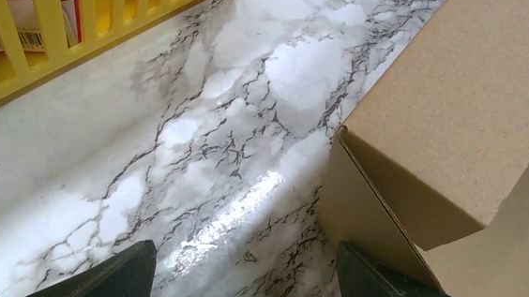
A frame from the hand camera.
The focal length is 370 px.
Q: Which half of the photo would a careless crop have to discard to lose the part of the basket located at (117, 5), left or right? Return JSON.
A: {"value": "left"}
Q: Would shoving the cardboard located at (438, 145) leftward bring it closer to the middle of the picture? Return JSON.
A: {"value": "yes"}
